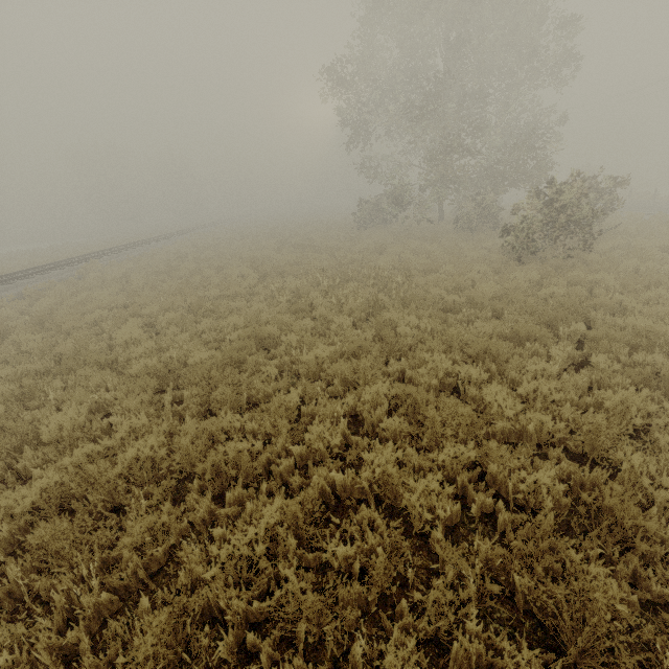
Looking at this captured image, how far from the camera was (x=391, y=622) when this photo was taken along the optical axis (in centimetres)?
298

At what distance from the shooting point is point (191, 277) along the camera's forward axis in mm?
15586

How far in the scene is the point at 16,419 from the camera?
5.86m

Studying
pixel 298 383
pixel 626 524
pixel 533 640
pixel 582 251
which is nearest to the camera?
pixel 533 640

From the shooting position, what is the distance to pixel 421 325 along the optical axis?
7695 millimetres

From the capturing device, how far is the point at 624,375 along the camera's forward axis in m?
5.57

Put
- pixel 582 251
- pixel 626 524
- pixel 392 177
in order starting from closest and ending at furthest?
pixel 626 524 < pixel 582 251 < pixel 392 177

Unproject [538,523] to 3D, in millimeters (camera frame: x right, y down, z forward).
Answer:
(2057, 1899, 3367)

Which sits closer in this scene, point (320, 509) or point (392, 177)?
point (320, 509)

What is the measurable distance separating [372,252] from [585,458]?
14.3 metres

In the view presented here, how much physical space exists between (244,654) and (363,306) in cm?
771

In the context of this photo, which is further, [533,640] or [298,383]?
[298,383]

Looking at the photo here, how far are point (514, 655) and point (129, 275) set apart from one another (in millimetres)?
19204

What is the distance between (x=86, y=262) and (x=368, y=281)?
57.6 ft

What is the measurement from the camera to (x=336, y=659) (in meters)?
2.78

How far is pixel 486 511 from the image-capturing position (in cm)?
386

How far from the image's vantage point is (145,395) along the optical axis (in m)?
5.98

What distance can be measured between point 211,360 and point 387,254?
36.9 feet

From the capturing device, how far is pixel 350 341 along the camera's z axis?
767 cm

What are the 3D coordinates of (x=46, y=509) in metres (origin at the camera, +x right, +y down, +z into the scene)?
(-3.66, 2.22, 4.25)

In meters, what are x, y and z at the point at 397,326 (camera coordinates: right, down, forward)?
(1.56, -0.19, 8.23)

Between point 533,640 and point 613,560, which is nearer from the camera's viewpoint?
point 533,640
